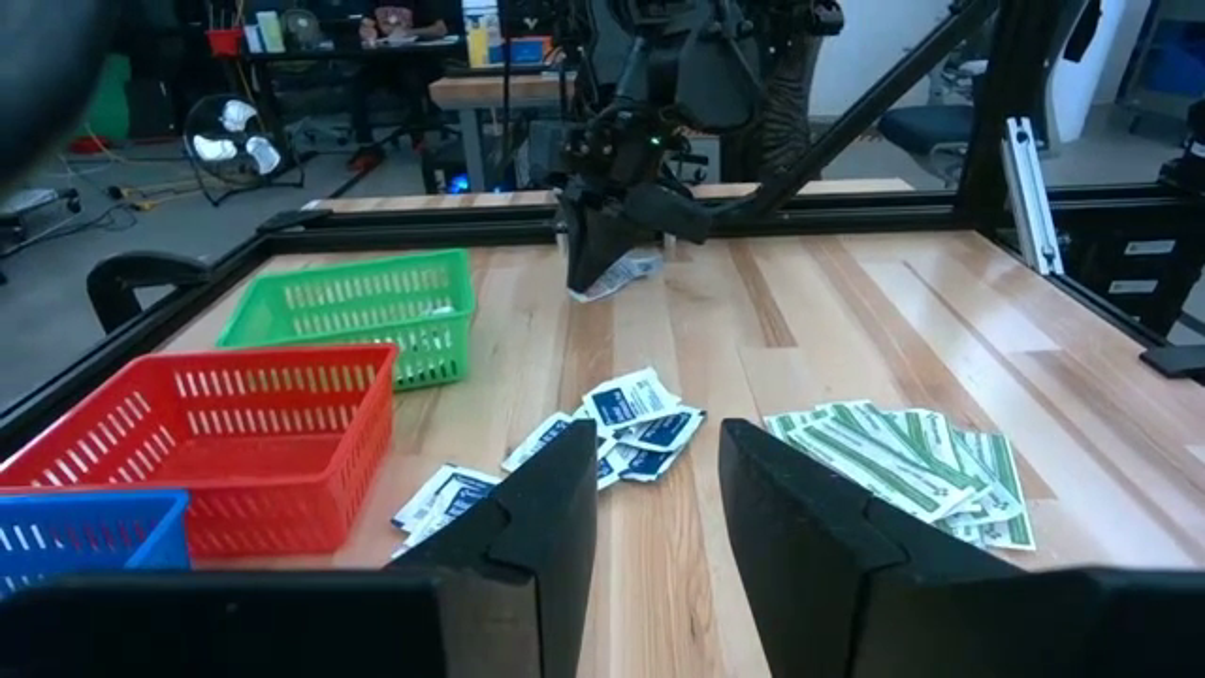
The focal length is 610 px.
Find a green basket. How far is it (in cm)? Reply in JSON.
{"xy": [396, 300], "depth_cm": 47.2}
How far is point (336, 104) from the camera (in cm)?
380.3
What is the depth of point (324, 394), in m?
0.357
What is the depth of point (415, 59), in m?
3.501
